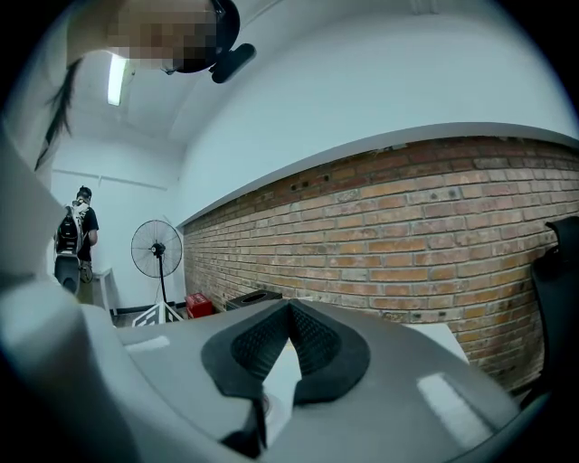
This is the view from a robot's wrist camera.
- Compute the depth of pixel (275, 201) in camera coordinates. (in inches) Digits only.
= 33.5
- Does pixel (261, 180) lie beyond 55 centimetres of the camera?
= yep
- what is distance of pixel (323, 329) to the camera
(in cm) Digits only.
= 6.8
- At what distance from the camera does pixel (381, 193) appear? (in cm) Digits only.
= 51.3
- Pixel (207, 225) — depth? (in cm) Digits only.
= 145.0
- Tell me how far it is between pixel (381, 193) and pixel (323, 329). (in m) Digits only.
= 0.620
